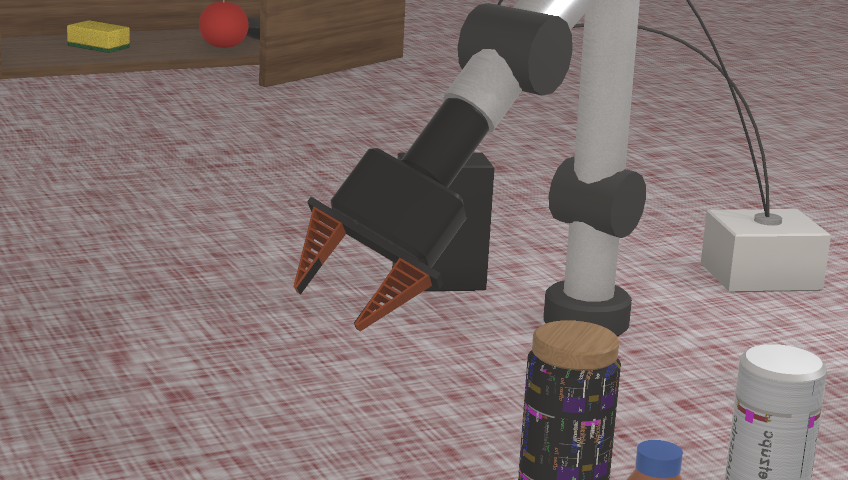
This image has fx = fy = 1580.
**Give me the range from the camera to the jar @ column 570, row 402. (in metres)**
1.15 metres

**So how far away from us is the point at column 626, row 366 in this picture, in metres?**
1.49 metres

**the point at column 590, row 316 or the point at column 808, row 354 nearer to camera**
the point at column 808, row 354

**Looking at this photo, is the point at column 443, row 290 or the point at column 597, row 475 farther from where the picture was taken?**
the point at column 443, row 290

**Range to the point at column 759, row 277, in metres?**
1.69 metres

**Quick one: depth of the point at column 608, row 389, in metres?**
1.16 metres

